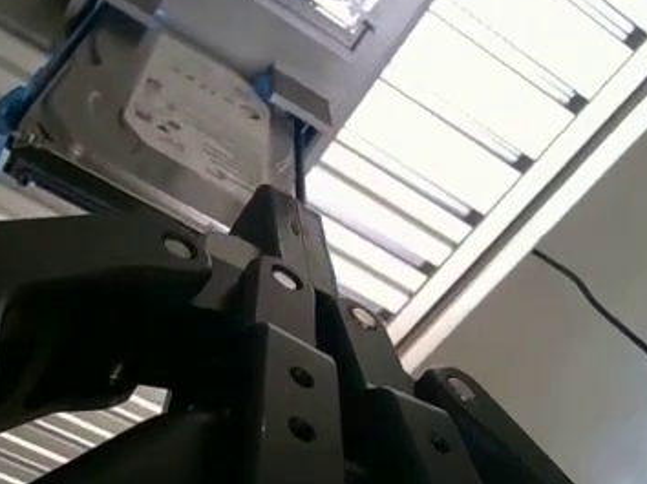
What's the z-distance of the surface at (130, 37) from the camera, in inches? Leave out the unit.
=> 11.7
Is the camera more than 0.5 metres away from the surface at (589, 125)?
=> no
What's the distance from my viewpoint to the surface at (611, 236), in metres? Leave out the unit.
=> 1.227
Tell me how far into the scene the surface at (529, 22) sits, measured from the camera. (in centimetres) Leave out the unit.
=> 35.7
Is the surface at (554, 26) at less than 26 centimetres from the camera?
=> no
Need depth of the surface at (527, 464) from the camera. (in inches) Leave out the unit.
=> 4.1
